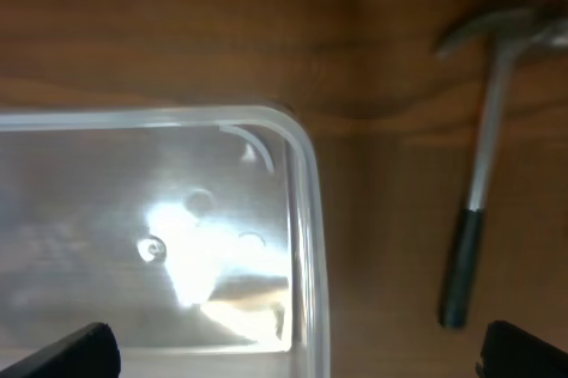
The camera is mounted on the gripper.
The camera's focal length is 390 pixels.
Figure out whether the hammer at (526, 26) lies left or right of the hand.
Right
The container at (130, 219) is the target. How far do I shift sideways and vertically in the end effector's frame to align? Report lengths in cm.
9.9 cm left / 3.1 cm down
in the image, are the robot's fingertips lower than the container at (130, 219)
Yes
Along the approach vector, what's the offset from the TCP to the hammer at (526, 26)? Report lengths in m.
0.133 m
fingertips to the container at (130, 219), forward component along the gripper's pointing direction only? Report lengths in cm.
13.9 cm
